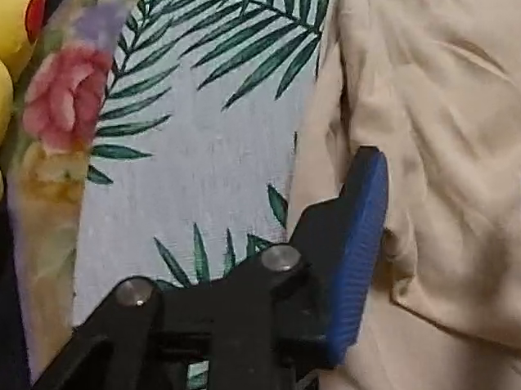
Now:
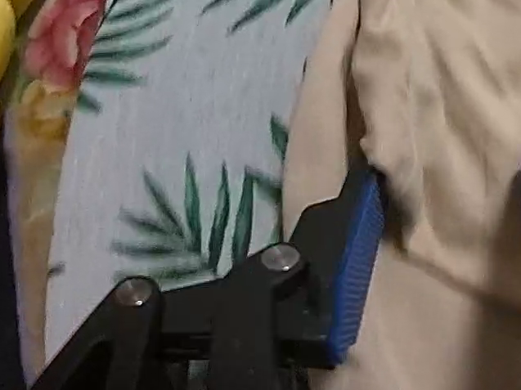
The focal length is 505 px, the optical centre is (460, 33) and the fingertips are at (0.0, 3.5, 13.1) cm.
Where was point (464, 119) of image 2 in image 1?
[441, 183]
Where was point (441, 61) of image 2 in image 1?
[419, 131]
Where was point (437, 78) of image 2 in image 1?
[417, 145]
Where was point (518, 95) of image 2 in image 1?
[489, 156]
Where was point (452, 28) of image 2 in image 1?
[428, 96]
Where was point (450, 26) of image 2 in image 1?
[426, 95]
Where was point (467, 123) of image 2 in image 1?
[444, 186]
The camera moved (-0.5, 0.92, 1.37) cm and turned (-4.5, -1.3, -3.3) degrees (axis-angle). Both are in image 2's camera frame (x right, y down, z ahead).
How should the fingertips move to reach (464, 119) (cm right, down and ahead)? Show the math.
Same point in image 1: (441, 183)
Lens distortion: too large to triangulate
Estimated depth ≈ 13.6 cm
Right of the camera = (x - centre x) · depth / focal length = (464 - 460) · 13.6 / 505 = 0.1 cm
Down from the camera = (y - centre y) · depth / focal length = (119 - 33) · 13.6 / 505 = 2.3 cm
From the fingertips = (right, down, depth) - fingertips = (0.1, 2.3, 13.6) - (0.0, 3.5, 13.1) = (0.1, -1.2, 0.5) cm
If I closed now, would that point be between the fingertips? maybe
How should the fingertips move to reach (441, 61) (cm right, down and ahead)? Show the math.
Same point in image 1: (419, 131)
Lens distortion: small
With the camera's turn undone = (419, 131) rotated by (4.5, 1.3, 3.3) degrees = (427, 88)
Disparity in y = 88 - 61 = 27 px
Pixels from centre = 88 - 33 = 55 px
Depth = (focal length · move down - pixels from centre · move ahead) / disparity = (505 · 0.92 - 55 · 1.37) / 27 = (464.6 - 75.35) / 27 = 389.25 / 27 = 14.4 cm
Right of the camera = (x - centre x) · depth / focal length = (441 - 460) · 14.4 / 505 = -0.5 cm
Down from the camera = (y - centre y) · depth / focal length = (61 - 33) · 14.4 / 505 = 0.8 cm
From the fingertips = (right, down, depth) - fingertips = (-0.5, 0.8, 14.4) - (0.0, 3.5, 13.1) = (-0.5, -2.7, 1.3) cm
If I closed now, would that point be between the fingertips? no
